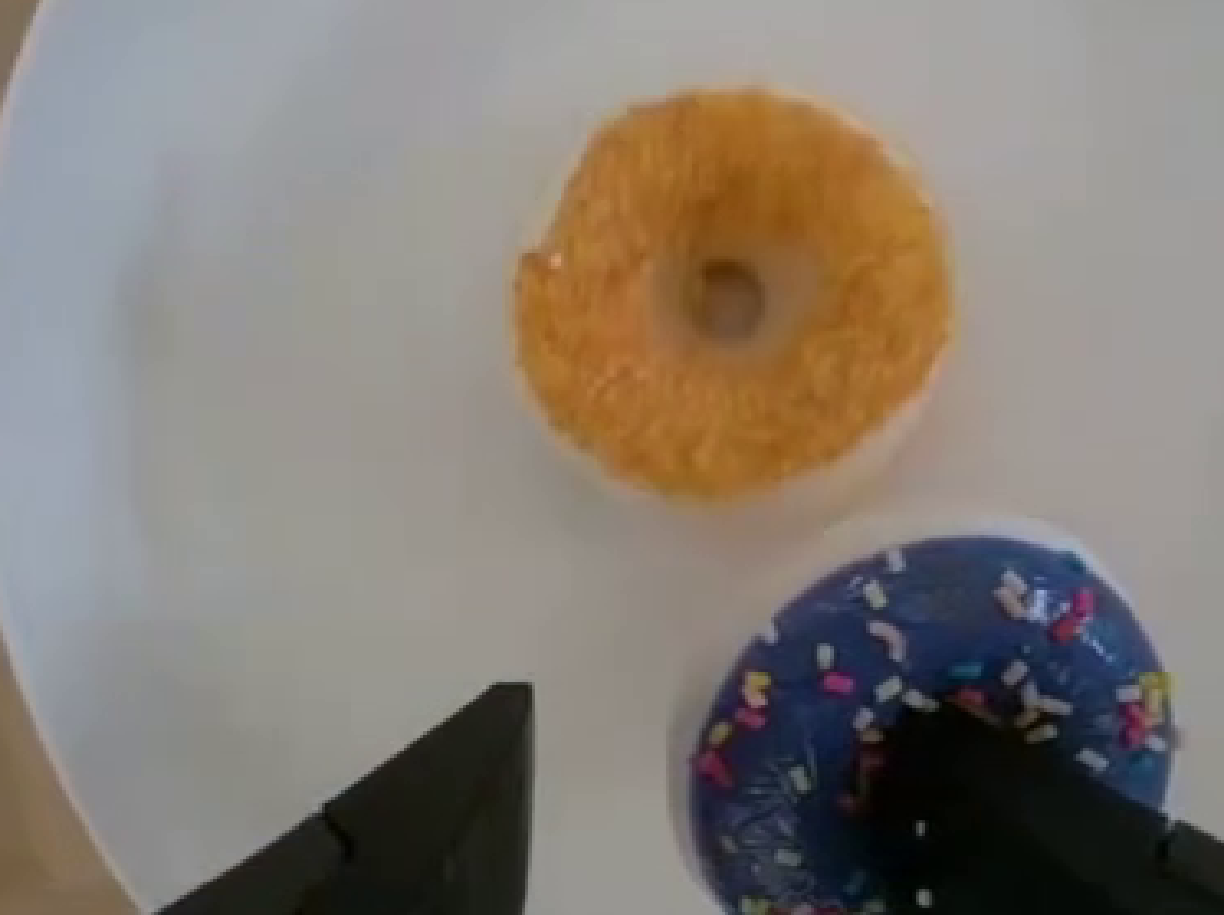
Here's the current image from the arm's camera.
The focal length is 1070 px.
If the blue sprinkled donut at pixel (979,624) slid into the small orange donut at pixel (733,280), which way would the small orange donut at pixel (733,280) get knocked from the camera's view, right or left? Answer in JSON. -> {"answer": "left"}
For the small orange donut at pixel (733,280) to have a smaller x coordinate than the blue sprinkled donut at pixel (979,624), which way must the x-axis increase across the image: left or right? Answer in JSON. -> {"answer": "right"}
